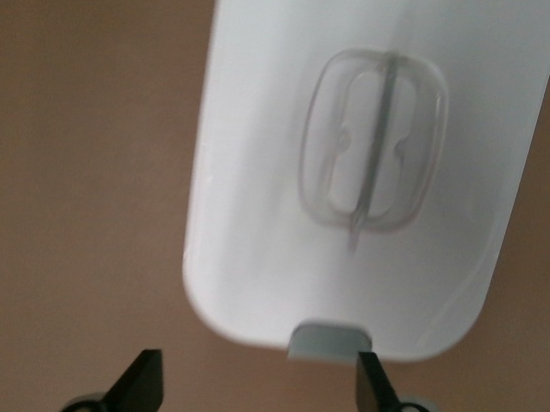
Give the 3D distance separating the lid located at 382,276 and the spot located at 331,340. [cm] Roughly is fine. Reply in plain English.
About 6 centimeters, straight-line.
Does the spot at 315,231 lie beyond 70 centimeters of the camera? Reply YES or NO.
NO
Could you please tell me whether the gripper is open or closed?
The gripper is open.
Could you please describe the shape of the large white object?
It looks like a rectangle with rounded corners.
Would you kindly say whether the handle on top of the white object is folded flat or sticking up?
Folded flat
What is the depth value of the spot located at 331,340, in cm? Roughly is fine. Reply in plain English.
Somewhere near 29 centimeters.
